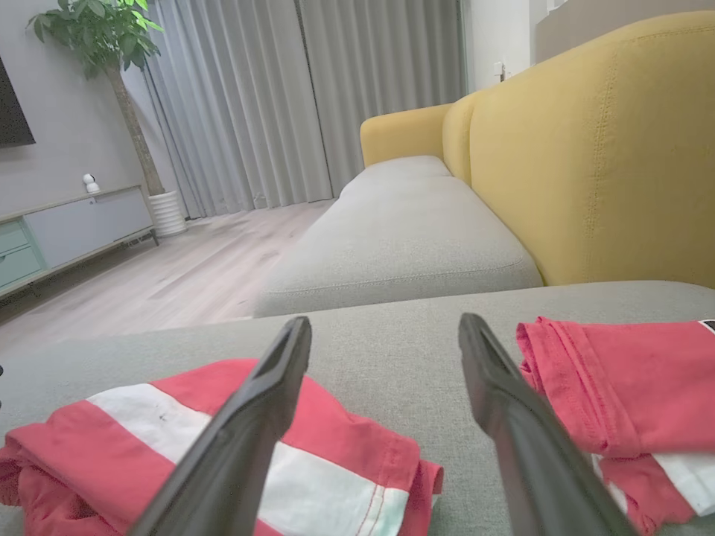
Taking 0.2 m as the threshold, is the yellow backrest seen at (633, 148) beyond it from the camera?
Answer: yes
